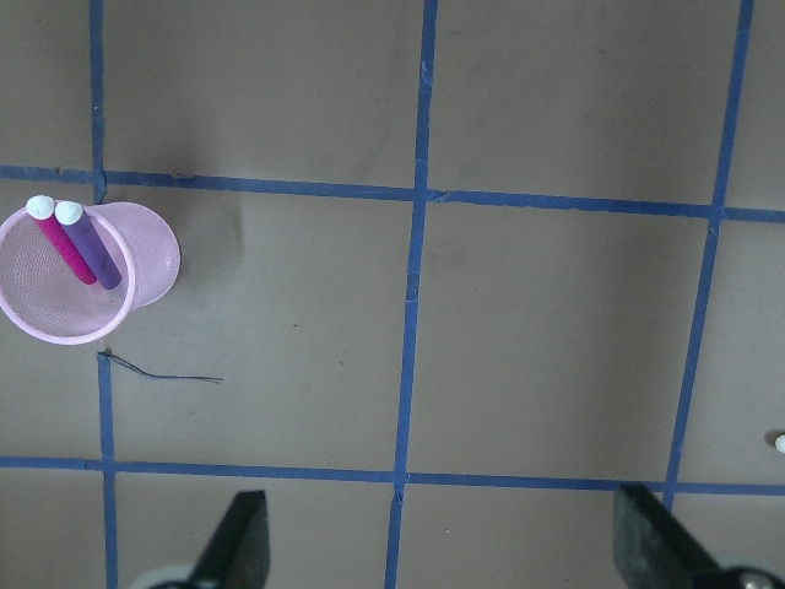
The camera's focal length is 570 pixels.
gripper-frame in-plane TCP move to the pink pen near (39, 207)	left by 8.5 in / up by 3.6 in
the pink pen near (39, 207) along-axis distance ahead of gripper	6.8 in
